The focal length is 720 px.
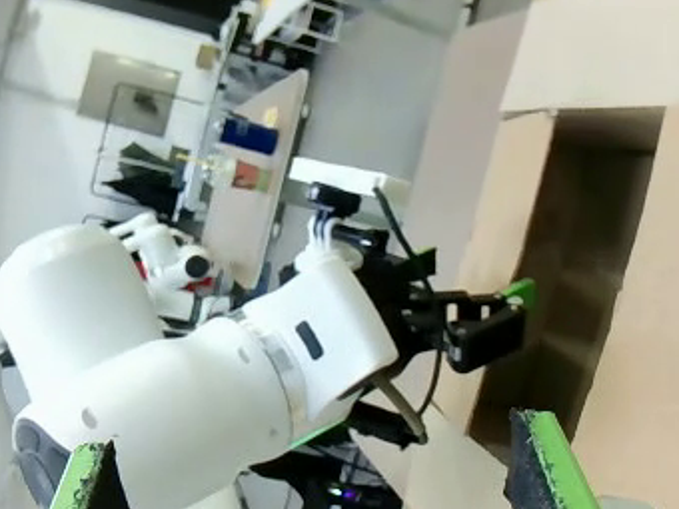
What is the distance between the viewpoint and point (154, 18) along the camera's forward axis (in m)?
5.565

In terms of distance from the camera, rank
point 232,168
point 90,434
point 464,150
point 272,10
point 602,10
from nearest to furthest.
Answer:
point 90,434 < point 602,10 < point 464,150 < point 232,168 < point 272,10

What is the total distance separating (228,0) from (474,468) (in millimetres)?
5752

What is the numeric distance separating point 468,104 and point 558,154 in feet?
1.259

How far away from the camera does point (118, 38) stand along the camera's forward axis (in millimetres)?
5480

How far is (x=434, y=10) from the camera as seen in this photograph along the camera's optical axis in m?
3.144

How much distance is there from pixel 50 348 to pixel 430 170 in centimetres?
68.1

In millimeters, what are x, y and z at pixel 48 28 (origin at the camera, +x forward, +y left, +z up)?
(5300, 2283, 1819)

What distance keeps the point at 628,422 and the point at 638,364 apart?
3.3 cm

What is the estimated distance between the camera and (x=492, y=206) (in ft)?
1.947

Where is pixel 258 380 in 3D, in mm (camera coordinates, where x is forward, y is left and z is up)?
(380, 42, -66)

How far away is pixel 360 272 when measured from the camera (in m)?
0.424

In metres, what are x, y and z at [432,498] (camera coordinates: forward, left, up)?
(0.584, -0.080, -0.203)

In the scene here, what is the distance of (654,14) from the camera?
17.04 inches

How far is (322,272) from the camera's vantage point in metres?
0.374

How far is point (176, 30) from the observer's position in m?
5.611

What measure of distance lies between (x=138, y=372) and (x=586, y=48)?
1.261ft

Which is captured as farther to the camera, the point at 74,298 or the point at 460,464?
the point at 460,464

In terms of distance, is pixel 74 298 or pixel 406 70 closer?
pixel 74 298

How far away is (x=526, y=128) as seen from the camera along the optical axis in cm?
57.1

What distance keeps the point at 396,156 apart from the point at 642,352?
2.790 metres

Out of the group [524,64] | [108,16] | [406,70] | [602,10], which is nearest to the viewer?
[602,10]

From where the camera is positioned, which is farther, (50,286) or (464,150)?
(464,150)
